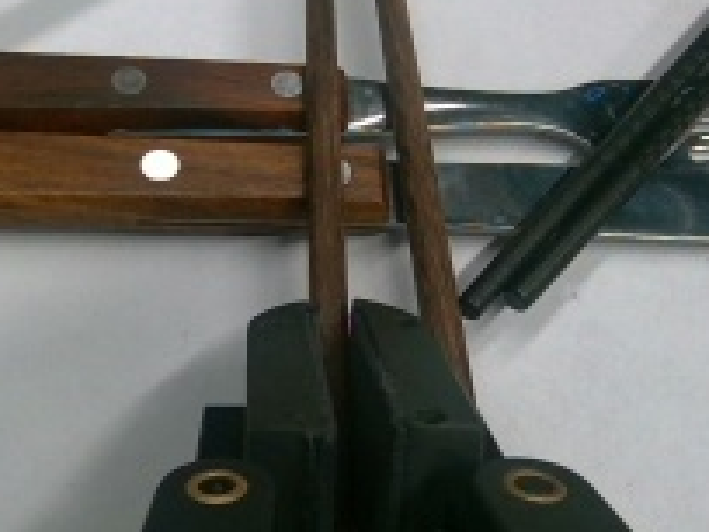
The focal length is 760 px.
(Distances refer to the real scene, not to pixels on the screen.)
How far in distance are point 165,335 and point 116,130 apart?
3.7 centimetres

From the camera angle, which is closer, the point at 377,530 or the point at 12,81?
the point at 377,530

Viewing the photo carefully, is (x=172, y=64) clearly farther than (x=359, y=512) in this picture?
Yes

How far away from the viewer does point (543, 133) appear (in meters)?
0.15

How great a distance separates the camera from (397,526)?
0.08 meters

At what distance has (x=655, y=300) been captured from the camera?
0.446 ft

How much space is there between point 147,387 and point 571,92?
97 mm

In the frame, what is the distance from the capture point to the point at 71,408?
0.11 metres

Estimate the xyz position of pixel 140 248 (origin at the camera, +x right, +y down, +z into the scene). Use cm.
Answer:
(-3.6, -0.3, 12.3)

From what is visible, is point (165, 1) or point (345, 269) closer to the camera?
point (345, 269)

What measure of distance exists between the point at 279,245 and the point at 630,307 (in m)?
0.06

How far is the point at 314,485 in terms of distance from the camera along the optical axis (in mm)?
74

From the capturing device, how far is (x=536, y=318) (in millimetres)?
130

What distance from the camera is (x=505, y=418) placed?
12.0 cm

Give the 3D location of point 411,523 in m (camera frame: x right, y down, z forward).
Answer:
(0.006, 0.026, 0.075)

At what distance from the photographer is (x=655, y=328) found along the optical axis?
13.4 centimetres

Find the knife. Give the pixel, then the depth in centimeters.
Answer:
(50,182), 11.3 centimeters

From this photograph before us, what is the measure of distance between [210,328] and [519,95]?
7.4 centimetres
